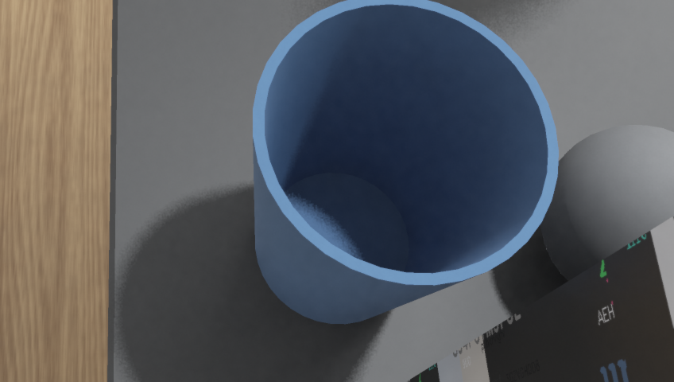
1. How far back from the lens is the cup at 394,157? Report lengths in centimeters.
31.3 centimeters
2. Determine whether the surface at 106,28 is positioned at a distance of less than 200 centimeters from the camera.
yes
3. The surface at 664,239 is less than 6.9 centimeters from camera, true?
no
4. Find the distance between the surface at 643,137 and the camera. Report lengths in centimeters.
29.9 centimeters
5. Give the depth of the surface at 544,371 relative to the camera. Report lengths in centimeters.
21.1 centimeters
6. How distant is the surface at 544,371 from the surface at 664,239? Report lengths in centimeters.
6.0 centimeters
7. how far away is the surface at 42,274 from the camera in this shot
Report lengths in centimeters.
116.0 centimeters
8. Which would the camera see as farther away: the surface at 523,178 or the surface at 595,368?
the surface at 523,178
